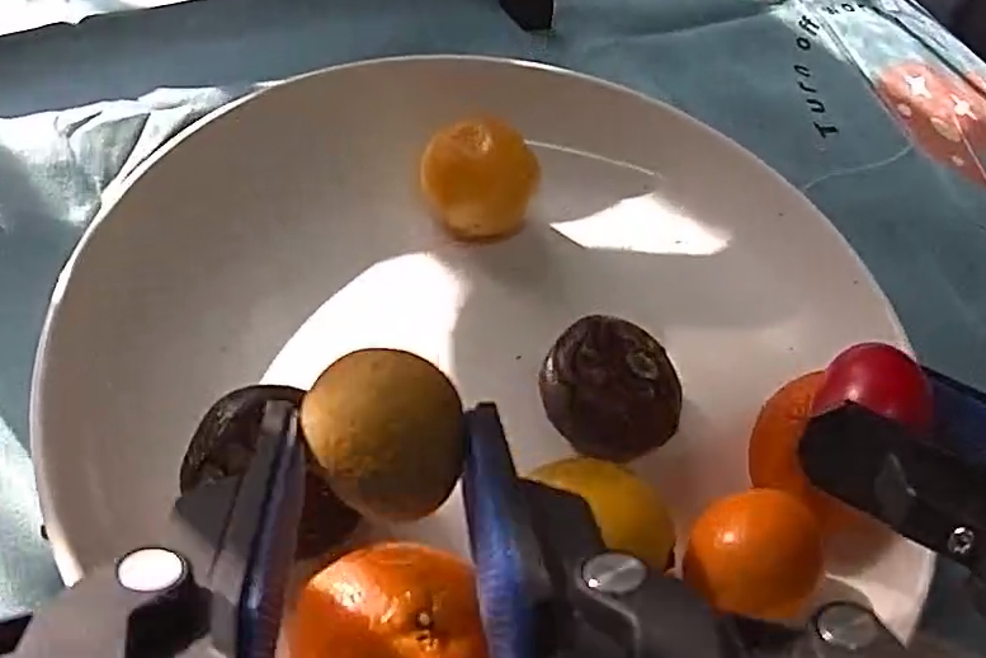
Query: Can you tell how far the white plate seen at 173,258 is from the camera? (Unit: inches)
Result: approx. 8.9 inches
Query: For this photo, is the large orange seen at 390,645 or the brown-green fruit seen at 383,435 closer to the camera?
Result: the brown-green fruit
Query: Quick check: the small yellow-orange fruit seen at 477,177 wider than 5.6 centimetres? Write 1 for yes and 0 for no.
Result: 0
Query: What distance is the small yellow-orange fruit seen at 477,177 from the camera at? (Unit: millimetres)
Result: approx. 242 millimetres
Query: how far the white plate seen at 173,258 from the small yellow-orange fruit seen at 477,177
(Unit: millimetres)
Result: approx. 96 millimetres
